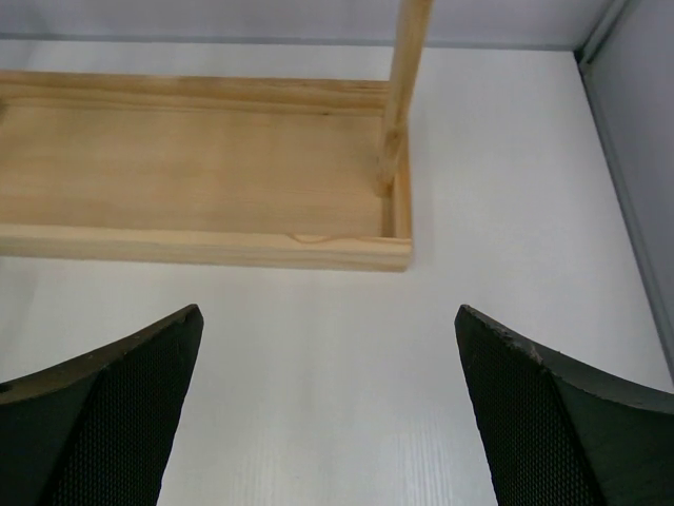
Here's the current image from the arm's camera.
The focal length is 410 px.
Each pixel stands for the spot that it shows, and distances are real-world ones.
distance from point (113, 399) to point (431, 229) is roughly 429 millimeters
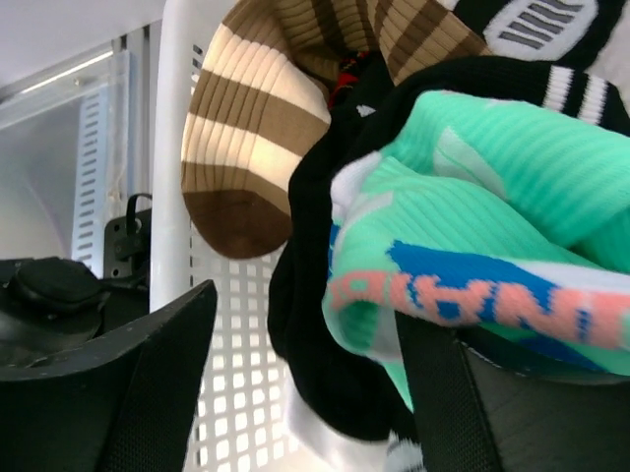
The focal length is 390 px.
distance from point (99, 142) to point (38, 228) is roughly 108 millimeters
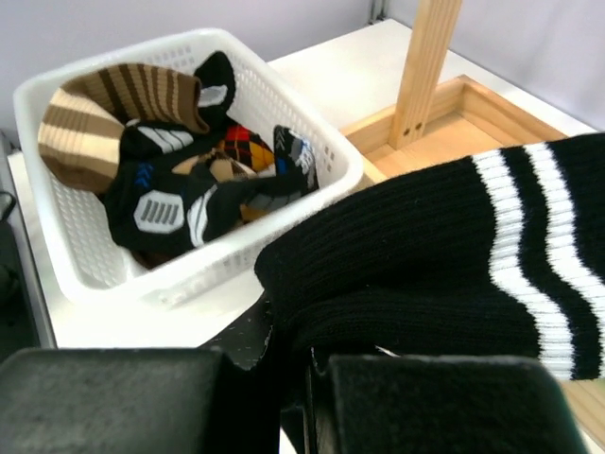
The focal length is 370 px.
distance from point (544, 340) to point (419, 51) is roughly 374 millimeters
